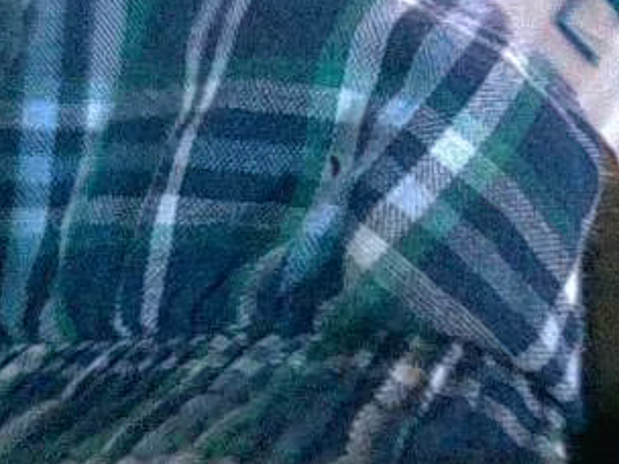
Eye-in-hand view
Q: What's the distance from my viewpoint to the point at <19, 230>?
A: 8.9 cm
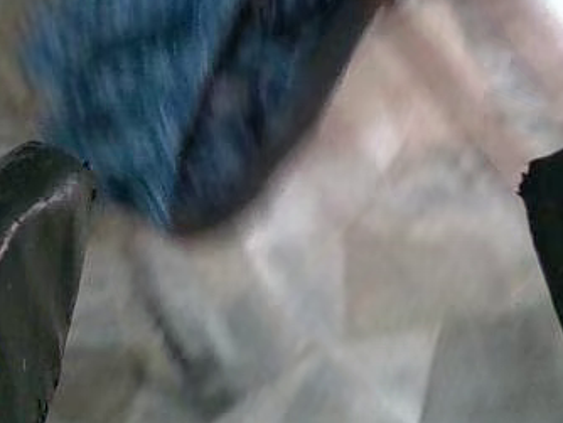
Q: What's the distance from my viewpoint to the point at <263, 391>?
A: 89.0 cm
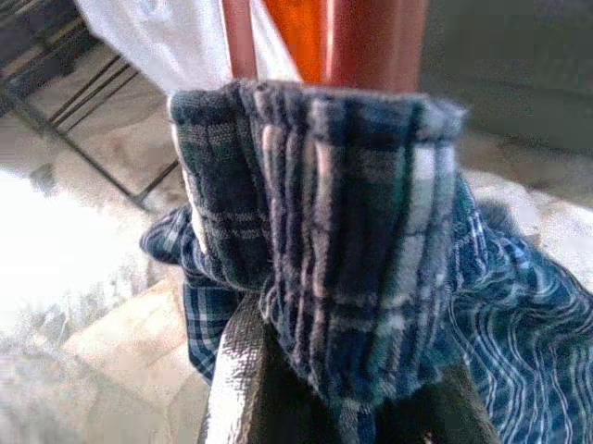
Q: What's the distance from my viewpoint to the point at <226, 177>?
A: 6.2 cm
